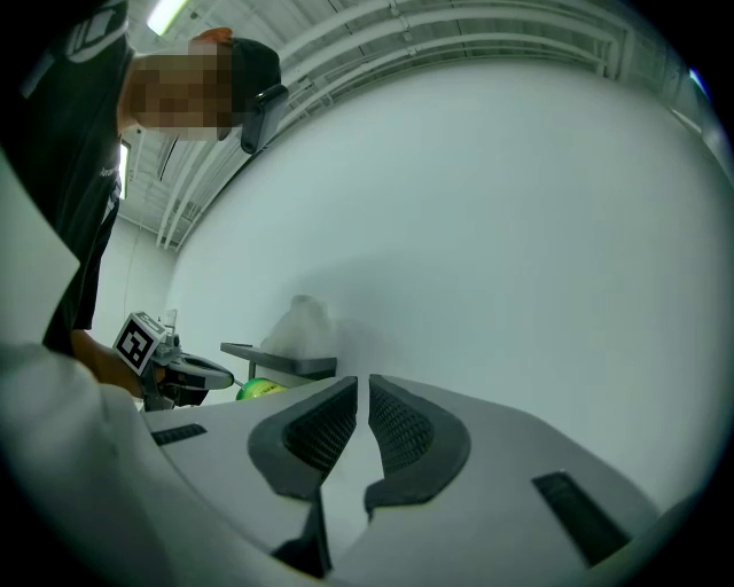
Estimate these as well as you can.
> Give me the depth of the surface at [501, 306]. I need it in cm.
21cm
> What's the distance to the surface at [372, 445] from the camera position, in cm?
23cm
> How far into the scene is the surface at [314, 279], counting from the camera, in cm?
38cm
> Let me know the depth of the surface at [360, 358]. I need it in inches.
11in
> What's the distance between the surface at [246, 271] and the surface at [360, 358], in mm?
538mm
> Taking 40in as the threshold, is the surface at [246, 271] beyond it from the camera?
No
